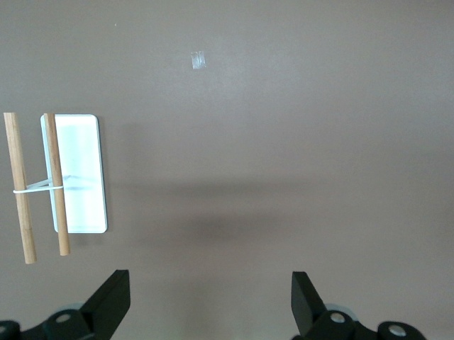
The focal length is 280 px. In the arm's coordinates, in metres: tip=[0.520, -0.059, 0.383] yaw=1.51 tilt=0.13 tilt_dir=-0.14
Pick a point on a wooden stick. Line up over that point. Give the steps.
Wooden stick: pixel (15, 144)
Spot straight below the gripper: (226, 162)
Error right in the image ~ -0.314 m
Error up in the image ~ 0.056 m
Image right, in the arm's axes = (cos(yaw), sin(yaw)) = (cos(1.51), sin(1.51)) = (0.061, 0.998)
Image up, in the arm's axes = (-sin(yaw), cos(yaw)) = (-0.998, 0.061)
Move = error right * image right + error up * image up = -0.314 * (0.061, 0.998) + 0.056 * (-0.998, 0.061) = (-0.075, -0.310) m
Target = tip + move = (0.520, -0.059) + (-0.075, -0.310) = (0.445, -0.369) m
Distance to move = sqrt((-0.075)**2 + (-0.310)**2) = 0.319 m
Already lined up (within 0.02 m)? 0.319 >= 0.02, so no
